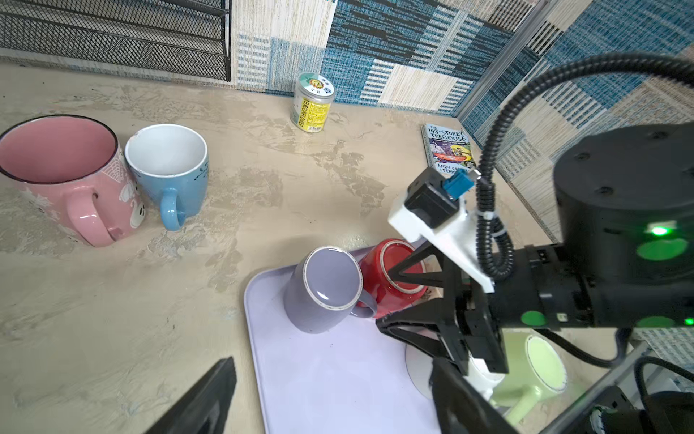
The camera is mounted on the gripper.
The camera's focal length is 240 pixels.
The gap from the gripper tips to the handle located at column 83, row 214 is around 26 centimeters.
Lining up the fingers on the pink panda mug located at column 61, row 154 means moving them 29 centimeters left and 2 centimeters up.
The forward distance from the fingertips along the approach axis to the red mug located at column 394, row 296 is 16 centimeters.
Measured along the approach axis, the fingertips are short of the pink panda mug located at column 61, row 154 by 20 centimeters.
In this image, the red mug located at column 394, row 296 sits on the gripper's right.
